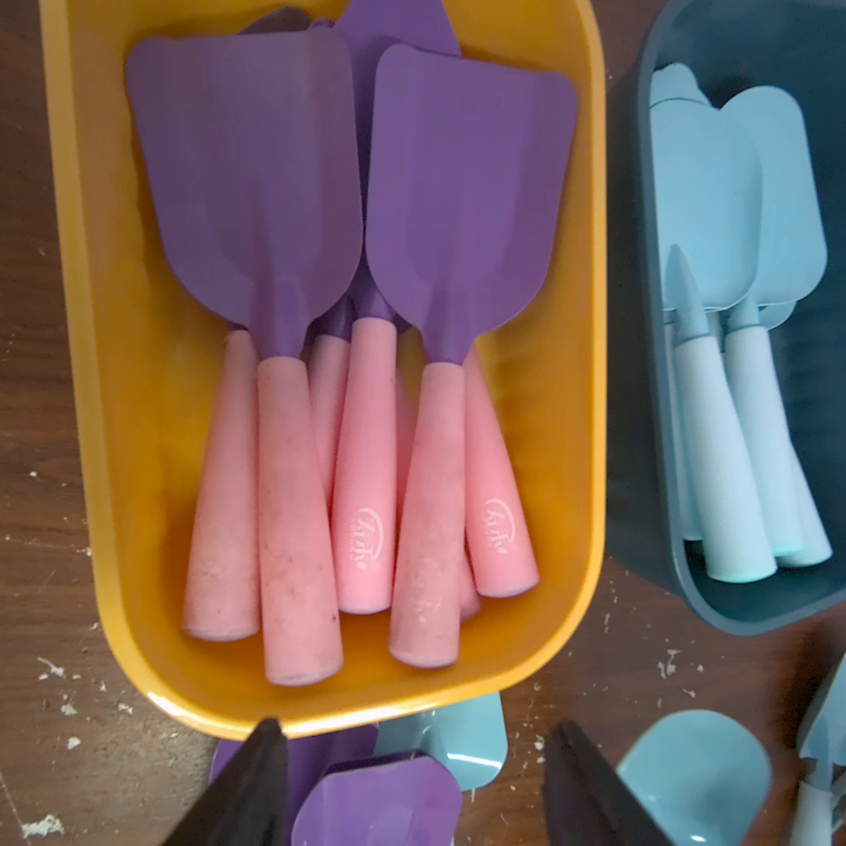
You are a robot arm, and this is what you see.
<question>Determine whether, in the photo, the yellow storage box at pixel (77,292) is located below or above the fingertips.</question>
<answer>above</answer>
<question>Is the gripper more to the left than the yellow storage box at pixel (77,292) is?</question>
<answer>nope</answer>
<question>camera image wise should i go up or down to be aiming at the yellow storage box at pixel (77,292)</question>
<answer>up</answer>
